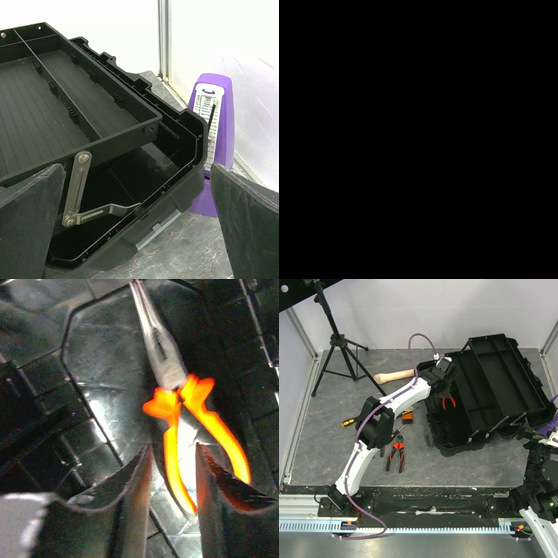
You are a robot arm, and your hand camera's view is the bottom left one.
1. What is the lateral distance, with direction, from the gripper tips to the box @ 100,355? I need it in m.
left 0.049 m
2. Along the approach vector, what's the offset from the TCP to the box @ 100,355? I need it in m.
0.061 m
